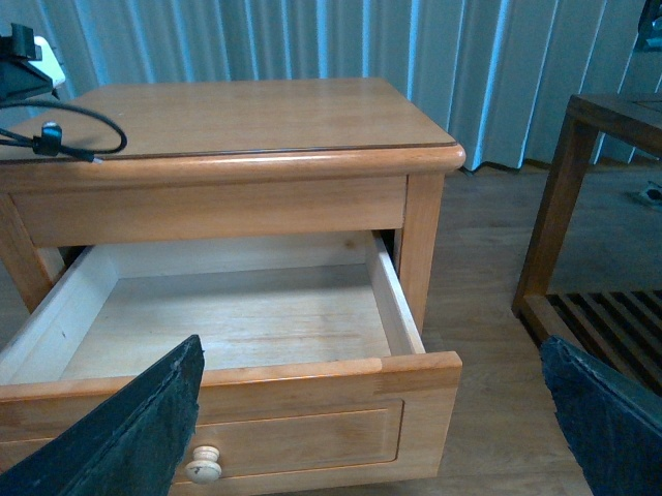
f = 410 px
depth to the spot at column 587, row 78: 62.8 inches
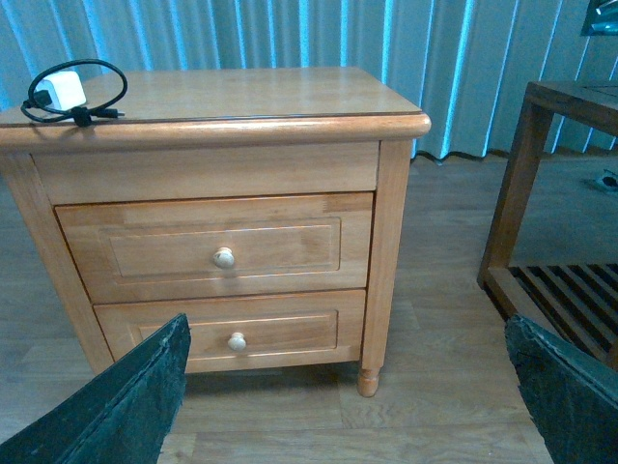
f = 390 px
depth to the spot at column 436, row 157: 71.3 inches
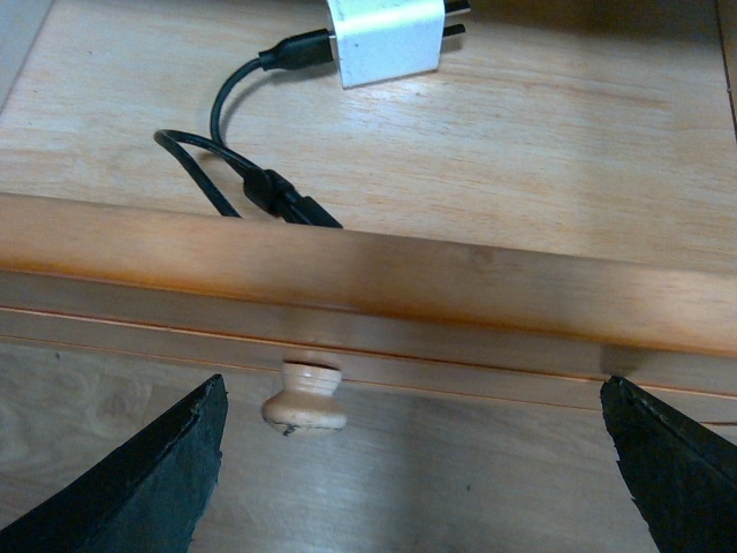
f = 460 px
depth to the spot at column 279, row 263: 3.1 inches
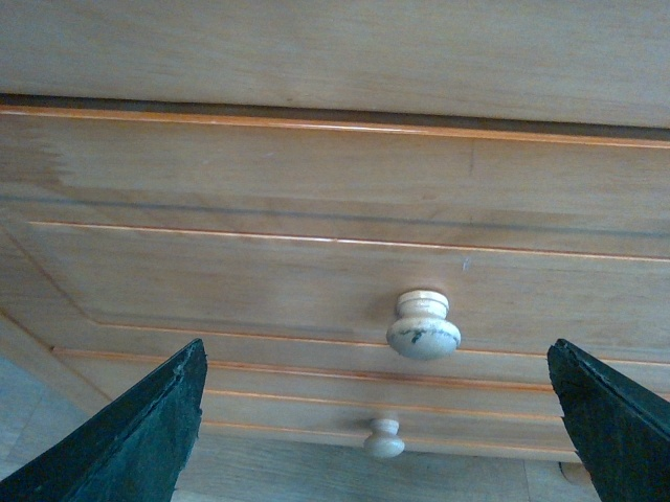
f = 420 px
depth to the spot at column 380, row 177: 4.2 inches
